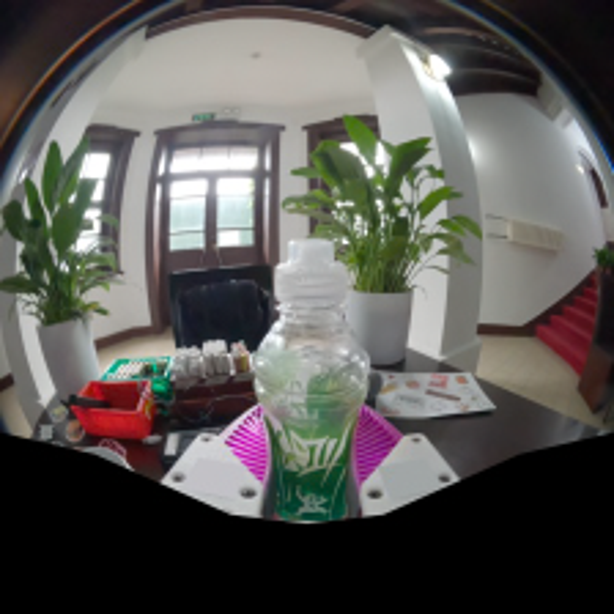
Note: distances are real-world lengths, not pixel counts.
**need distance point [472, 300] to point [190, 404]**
139.8 cm.

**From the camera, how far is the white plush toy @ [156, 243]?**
Not in view.

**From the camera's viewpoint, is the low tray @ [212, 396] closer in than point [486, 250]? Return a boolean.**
True

